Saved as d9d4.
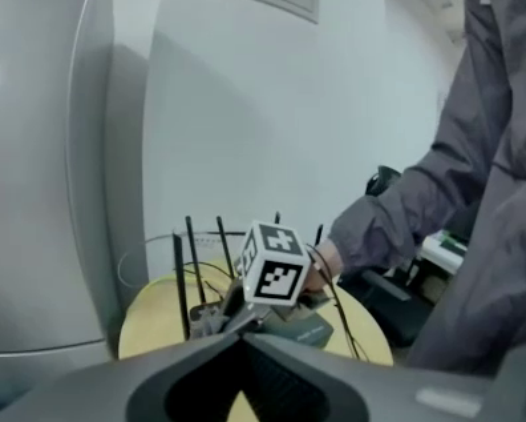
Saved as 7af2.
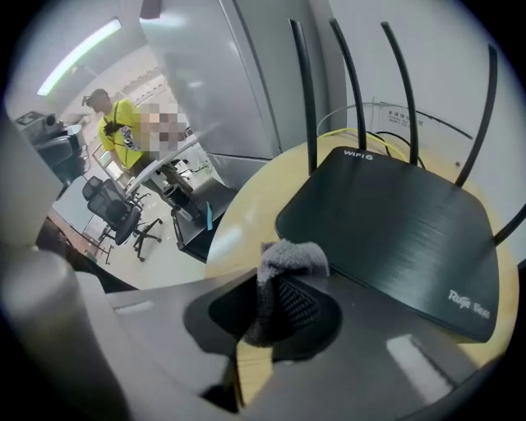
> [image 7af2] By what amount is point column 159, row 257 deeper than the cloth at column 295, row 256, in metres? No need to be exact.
1.04m
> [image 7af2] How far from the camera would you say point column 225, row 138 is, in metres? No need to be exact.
0.40m
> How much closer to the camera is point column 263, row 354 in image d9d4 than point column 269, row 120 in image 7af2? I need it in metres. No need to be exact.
0.18m
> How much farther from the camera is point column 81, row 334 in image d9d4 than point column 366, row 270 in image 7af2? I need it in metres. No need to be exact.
0.18m
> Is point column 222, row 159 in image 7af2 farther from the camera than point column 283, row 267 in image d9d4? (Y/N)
Y
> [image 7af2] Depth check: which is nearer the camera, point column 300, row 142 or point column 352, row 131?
point column 352, row 131
